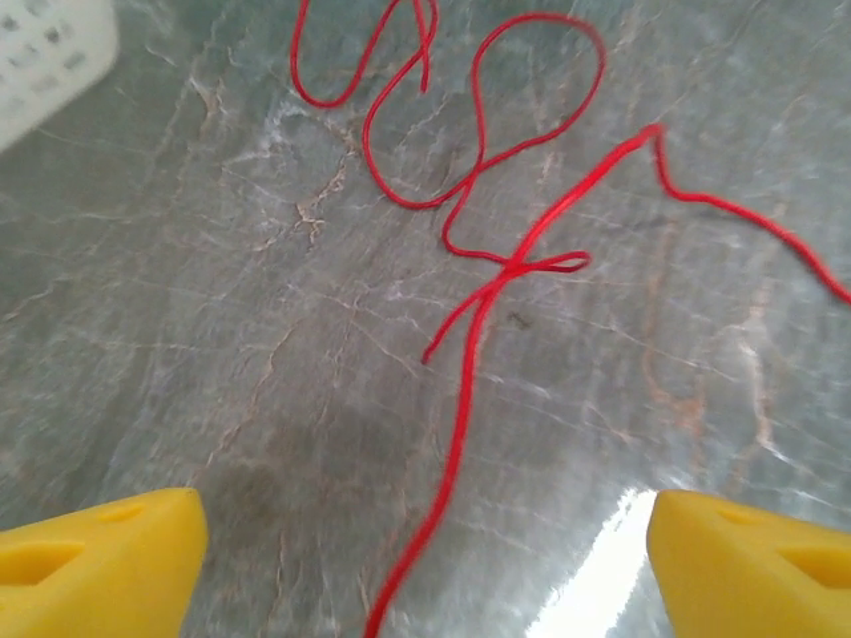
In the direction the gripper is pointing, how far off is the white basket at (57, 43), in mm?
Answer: around 81 mm
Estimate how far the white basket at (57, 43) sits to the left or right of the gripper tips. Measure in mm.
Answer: left 96 mm
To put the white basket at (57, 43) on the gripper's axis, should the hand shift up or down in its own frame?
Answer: up
